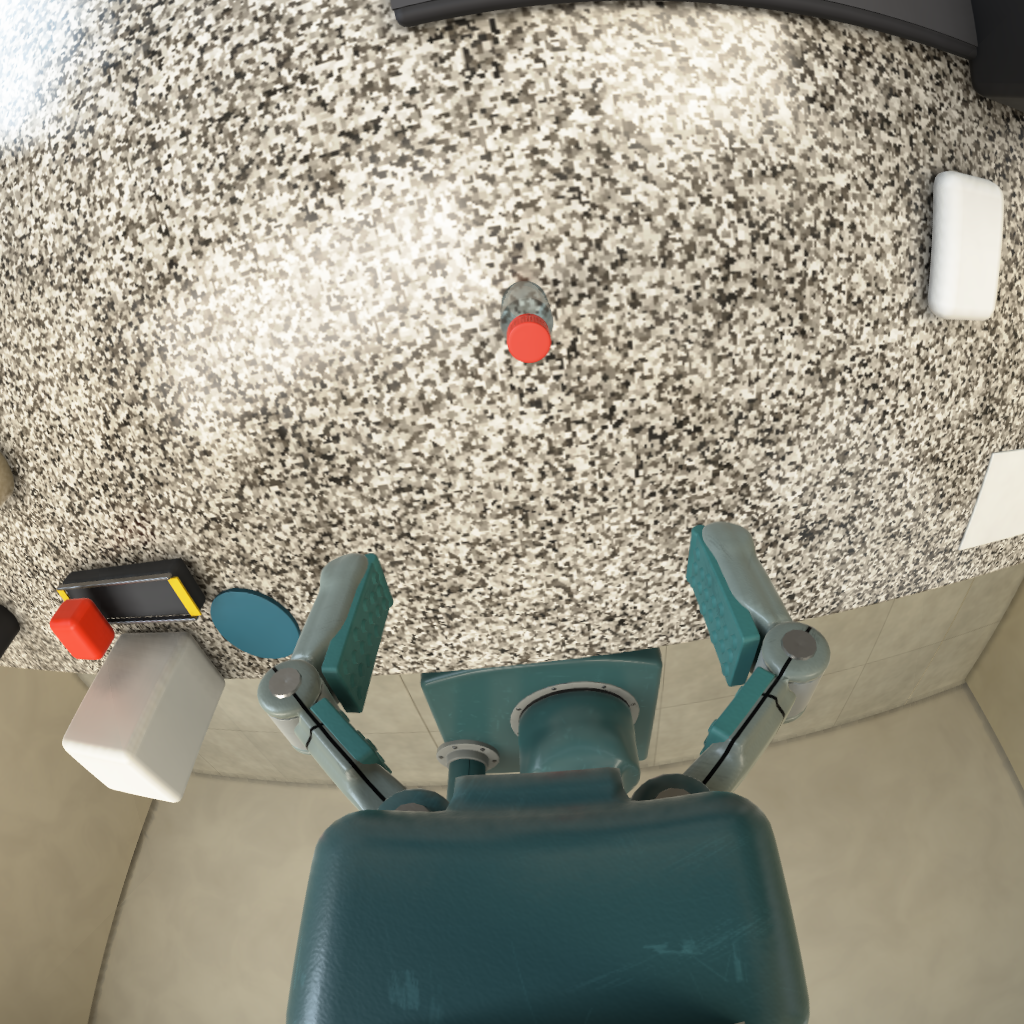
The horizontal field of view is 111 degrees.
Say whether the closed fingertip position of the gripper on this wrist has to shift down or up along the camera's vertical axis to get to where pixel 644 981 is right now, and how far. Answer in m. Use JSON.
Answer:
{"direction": "down", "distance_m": 0.033}

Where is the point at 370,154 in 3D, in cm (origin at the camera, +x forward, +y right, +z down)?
(26.8, -8.8, -22.2)

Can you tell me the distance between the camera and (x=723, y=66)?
0.229 meters

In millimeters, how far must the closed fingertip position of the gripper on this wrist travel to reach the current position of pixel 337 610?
45

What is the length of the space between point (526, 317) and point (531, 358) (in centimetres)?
2.1

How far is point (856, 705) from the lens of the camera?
85.86 inches

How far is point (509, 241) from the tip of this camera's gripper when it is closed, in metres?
0.260

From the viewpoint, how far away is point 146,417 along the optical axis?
1.204ft

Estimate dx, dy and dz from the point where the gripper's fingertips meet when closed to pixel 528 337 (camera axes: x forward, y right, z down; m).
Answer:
(0.129, 0.003, -0.097)

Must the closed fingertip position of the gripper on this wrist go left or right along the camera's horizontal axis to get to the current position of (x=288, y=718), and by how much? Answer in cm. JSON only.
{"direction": "left", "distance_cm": 4.5}

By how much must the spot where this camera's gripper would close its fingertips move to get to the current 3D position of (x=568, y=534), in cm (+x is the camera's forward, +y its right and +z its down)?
(31.8, 4.2, 0.7)

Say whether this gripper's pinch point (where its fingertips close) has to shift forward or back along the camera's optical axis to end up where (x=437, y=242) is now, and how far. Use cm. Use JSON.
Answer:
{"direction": "forward", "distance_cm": 18.4}

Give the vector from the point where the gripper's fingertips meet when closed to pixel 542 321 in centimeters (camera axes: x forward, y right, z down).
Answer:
(13.5, 1.0, -10.8)

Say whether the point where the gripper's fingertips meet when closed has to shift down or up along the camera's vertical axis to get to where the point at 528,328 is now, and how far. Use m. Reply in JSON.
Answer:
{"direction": "up", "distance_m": 0.101}

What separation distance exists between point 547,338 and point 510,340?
1.8 centimetres

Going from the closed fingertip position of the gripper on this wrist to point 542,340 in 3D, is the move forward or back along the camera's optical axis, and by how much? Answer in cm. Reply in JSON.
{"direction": "forward", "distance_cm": 13.0}

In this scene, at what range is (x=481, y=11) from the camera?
20.9 cm

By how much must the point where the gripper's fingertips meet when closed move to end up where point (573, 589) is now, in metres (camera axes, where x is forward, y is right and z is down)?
(0.355, 0.050, 0.059)

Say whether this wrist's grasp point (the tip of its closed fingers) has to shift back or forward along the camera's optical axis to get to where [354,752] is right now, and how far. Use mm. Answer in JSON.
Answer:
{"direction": "back", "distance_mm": 44}

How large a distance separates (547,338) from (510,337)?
0.059ft
